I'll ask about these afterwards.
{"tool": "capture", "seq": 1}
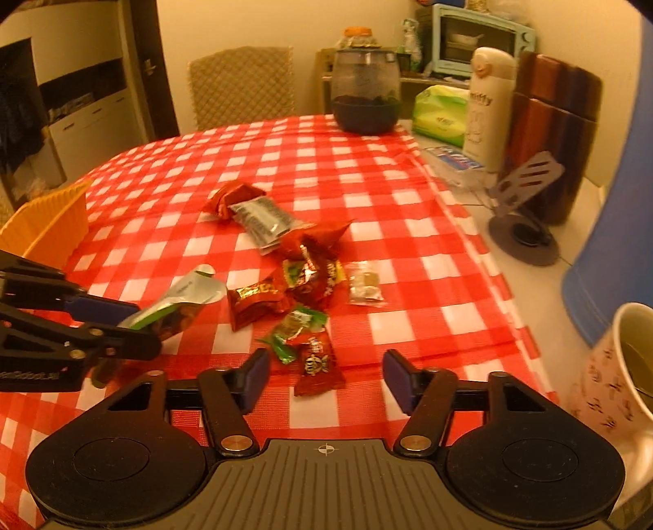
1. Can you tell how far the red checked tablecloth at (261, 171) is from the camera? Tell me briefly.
Close to 15.7in.
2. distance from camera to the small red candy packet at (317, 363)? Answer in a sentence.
I'd say 6.7in.
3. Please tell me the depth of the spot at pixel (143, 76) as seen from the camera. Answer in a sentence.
The spot at pixel (143, 76) sits about 87.7in away.
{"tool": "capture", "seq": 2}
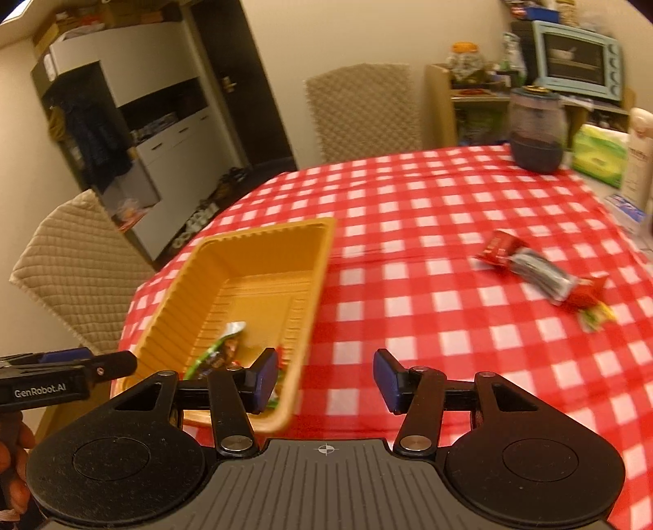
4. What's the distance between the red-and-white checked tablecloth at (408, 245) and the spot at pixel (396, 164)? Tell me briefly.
Around 11.6in.
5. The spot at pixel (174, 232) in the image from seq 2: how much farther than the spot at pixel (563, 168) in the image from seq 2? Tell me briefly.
Close to 70.4in.
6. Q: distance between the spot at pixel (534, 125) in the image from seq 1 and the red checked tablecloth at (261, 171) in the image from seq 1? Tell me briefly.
Around 13.9in, point to point.
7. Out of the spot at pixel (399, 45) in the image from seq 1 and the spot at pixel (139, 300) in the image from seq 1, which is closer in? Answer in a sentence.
It looks like the spot at pixel (139, 300) in the image from seq 1 is nearer.
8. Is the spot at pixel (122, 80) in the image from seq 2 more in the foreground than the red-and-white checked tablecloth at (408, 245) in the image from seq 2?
no
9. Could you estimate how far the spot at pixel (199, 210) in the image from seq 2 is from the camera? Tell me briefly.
Approximately 97.3in.
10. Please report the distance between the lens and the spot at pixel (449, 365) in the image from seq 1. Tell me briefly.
7.1in.
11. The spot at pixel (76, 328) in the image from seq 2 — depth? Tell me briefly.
About 26.1in from the camera.
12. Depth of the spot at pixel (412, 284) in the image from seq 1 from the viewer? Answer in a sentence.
It's about 9.2in away.
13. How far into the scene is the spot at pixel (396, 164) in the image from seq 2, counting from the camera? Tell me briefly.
Around 24.1in.
